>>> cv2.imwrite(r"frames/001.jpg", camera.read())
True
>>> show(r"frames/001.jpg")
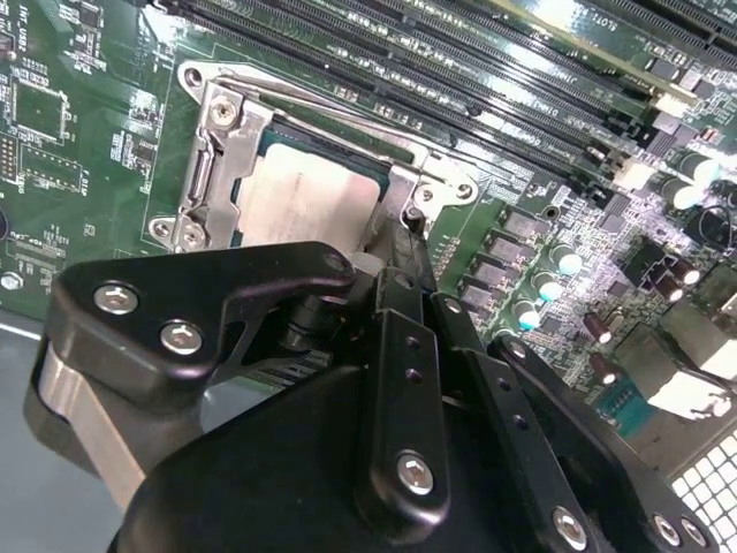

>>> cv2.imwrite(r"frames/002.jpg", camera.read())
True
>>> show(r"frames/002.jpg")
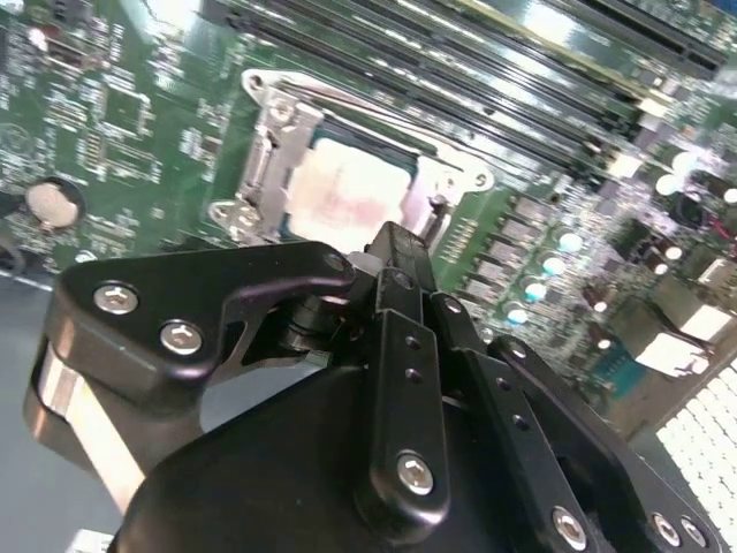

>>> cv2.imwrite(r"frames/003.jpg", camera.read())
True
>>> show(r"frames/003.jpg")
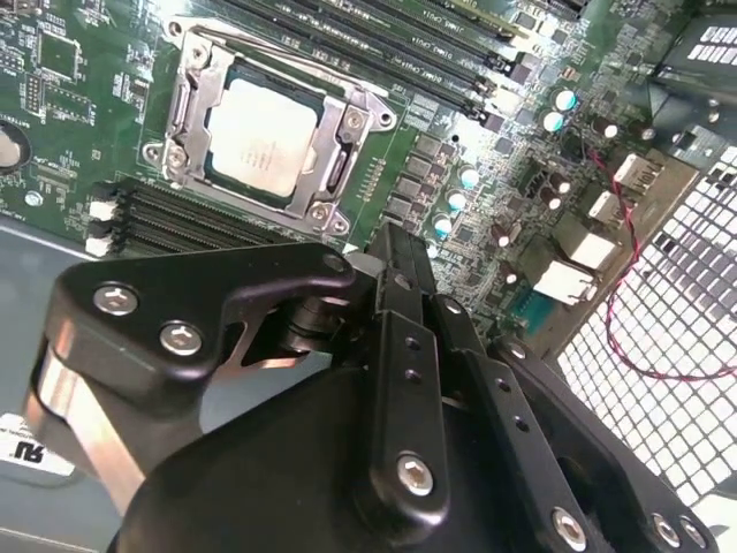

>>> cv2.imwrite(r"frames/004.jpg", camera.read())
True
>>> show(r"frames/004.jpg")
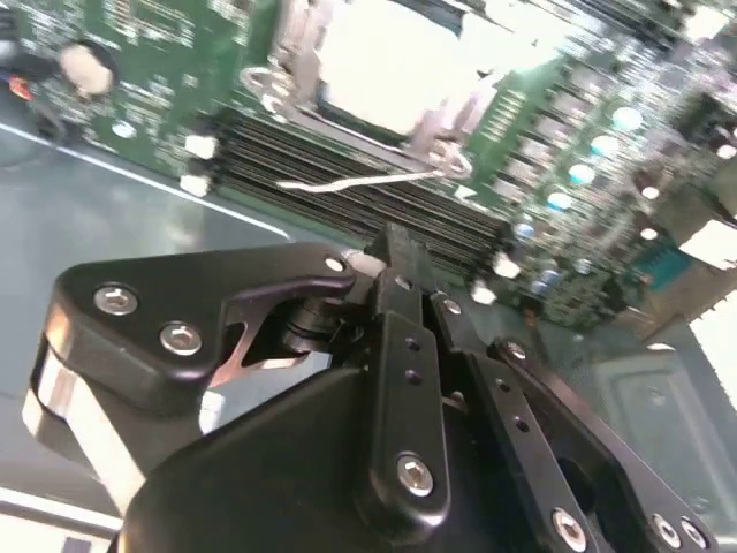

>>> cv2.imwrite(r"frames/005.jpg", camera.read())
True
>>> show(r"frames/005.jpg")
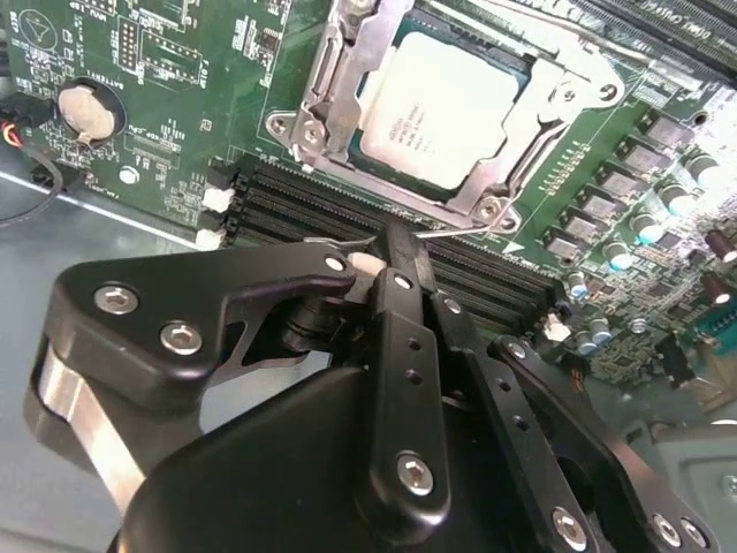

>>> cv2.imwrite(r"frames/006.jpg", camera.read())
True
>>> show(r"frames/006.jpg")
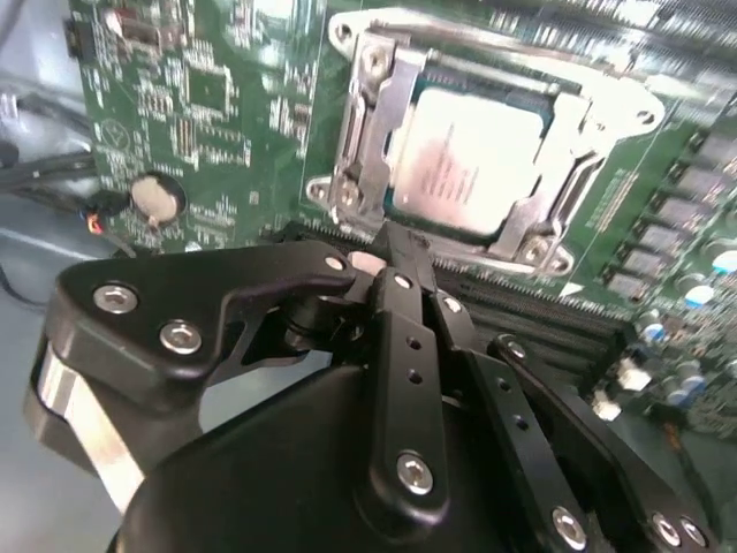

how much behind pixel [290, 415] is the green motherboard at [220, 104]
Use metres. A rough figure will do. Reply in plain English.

0.09 m farther.

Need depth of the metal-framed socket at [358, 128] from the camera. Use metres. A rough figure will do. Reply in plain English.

0.15 m or so.

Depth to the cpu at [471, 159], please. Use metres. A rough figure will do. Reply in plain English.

I'd say 0.15 m.

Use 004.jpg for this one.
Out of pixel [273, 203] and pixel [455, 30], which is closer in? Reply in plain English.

I'd say pixel [455, 30].

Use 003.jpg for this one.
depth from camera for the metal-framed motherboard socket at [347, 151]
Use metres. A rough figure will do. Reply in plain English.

Its depth is about 0.21 m.

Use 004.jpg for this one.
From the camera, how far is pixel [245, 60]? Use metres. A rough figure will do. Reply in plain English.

0.18 m.

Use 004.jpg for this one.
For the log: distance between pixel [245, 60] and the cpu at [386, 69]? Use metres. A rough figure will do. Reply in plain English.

0.06 m or so.

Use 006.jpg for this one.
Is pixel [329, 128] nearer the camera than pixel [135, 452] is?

no

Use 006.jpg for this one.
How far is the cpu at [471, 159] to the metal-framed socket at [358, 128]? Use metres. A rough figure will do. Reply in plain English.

approx 0.04 m

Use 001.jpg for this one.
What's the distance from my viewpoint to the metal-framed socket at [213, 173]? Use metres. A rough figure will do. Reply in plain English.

Maybe 0.15 m.

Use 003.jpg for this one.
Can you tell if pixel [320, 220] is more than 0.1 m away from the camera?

yes

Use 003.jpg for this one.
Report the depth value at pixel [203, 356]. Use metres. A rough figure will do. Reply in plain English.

It's roughly 0.07 m from the lens.

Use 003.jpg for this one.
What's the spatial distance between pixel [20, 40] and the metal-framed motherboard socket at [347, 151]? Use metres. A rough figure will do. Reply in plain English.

Just about 0.15 m.

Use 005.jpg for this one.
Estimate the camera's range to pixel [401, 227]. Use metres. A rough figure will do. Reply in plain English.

Looks like 0.16 m.

